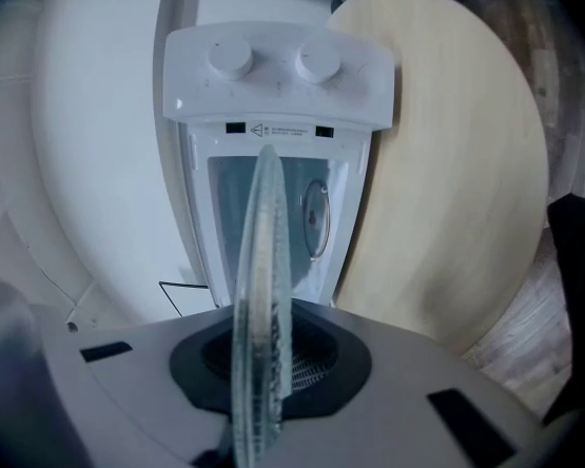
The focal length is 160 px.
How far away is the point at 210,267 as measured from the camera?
23.7 centimetres

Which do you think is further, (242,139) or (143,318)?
(143,318)

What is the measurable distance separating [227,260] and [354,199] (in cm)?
22.0

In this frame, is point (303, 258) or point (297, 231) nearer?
point (303, 258)

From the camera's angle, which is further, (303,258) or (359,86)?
(303,258)

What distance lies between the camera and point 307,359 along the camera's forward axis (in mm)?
76

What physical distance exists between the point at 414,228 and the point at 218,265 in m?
0.272

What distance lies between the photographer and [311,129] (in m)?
0.163

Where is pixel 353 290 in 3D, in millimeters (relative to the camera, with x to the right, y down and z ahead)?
(112, 103, 276)

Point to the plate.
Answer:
(266, 306)

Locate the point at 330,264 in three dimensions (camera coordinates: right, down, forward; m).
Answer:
(0.066, 0.052, 0.272)

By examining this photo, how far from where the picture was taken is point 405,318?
0.161 metres

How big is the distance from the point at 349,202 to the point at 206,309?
4.712 ft

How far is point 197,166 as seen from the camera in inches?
6.36

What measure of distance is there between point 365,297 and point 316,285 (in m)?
0.116

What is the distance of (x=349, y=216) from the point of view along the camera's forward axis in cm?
23.0

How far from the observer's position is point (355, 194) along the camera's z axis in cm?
21.3

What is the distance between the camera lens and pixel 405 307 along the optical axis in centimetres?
16.4
